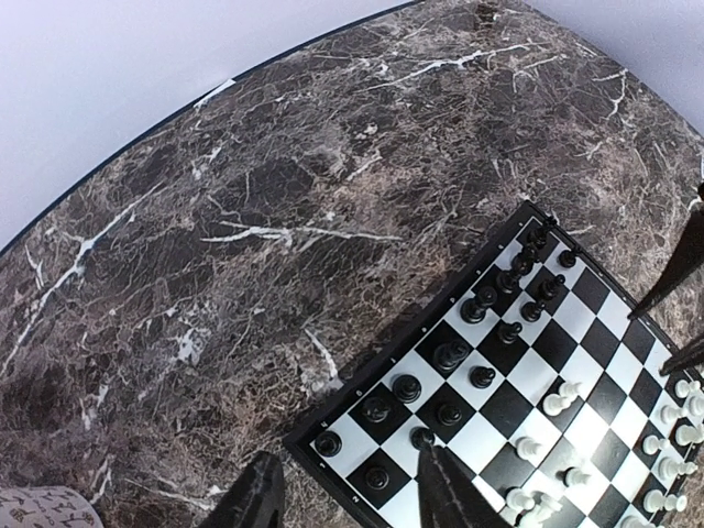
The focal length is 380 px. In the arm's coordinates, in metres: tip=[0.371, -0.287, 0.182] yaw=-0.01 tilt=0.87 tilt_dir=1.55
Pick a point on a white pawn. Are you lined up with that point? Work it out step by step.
White pawn: at (519, 501)
Spot straight below the gripper: (349, 449)
Error right in the image ≈ 0.112 m
Error up in the image ≈ -0.047 m
Image right, in the arm's axes = (cos(yaw), sin(yaw)) = (cos(-0.01), sin(-0.01)) = (1.000, -0.010)
Image up, in the arm's axes = (-sin(yaw), cos(yaw)) = (0.010, 1.000)
Move = error right · image right + error up · image up = 0.112 · (1.000, -0.010) + (-0.047) · (0.010, 1.000) = (0.112, -0.048) m
New position = tip + move = (0.371, -0.287) + (0.112, -0.048) = (0.483, -0.335) m
Length of the move = √(0.112² + (-0.048)²) = 0.122 m
Lined up (within 0.02 m)? 0.122 ≥ 0.02, so no
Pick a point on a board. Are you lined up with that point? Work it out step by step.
Board: at (585, 341)
Spot straight below the gripper: (349, 449)
Error right in the image ≈ 0.186 m
Error up in the image ≈ 0.061 m
Image right, in the arm's axes = (cos(yaw), sin(yaw)) = (cos(-0.01), sin(-0.01)) = (1.000, -0.010)
Image up, in the arm's axes = (-sin(yaw), cos(yaw)) = (0.010, 1.000)
Move = error right · image right + error up · image up = 0.186 · (1.000, -0.010) + 0.061 · (0.010, 1.000) = (0.187, 0.059) m
New position = tip + move = (0.371, -0.287) + (0.187, 0.059) = (0.558, -0.228) m
Length of the move = √(0.187² + 0.059²) = 0.196 m
Lined up (within 0.02 m)? 0.196 ≥ 0.02, so no
